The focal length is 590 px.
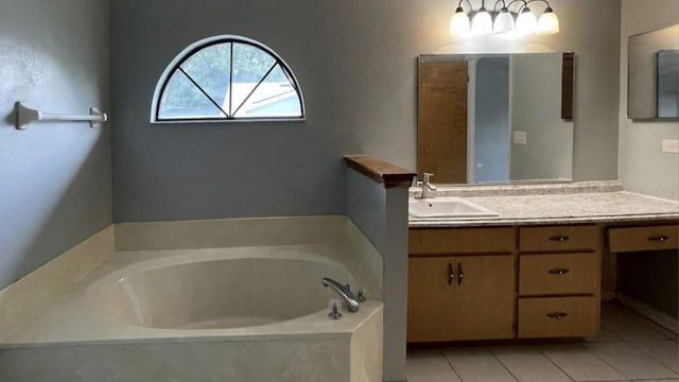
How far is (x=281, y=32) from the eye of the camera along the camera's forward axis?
12.0ft

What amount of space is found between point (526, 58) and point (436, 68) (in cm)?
61

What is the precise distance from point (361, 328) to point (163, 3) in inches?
93.1

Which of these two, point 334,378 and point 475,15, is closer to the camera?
point 334,378

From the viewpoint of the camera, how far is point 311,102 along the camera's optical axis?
3.70m

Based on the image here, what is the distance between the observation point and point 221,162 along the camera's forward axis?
3.69m

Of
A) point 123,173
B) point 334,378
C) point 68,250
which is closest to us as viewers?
point 334,378

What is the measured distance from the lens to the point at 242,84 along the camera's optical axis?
3770 millimetres

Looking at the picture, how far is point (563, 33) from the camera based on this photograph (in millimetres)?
3830

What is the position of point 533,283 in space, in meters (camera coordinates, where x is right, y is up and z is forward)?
(1.05, -0.50, 3.17)

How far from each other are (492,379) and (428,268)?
0.63 meters

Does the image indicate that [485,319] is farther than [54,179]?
Yes

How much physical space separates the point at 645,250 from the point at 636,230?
1.53 ft

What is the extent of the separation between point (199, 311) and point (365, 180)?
1272 millimetres

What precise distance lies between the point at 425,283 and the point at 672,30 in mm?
2039

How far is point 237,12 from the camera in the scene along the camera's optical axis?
3609 mm

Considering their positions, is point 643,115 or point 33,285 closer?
point 33,285

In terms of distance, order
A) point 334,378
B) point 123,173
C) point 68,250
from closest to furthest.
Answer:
point 334,378
point 68,250
point 123,173

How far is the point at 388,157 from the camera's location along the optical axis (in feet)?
12.4

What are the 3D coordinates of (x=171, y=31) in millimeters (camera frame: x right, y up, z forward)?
(-1029, 977, 3582)

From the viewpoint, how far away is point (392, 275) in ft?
8.89

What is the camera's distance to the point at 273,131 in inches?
146

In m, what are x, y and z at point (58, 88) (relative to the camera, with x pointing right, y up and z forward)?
(-1.30, 0.47, 2.71)
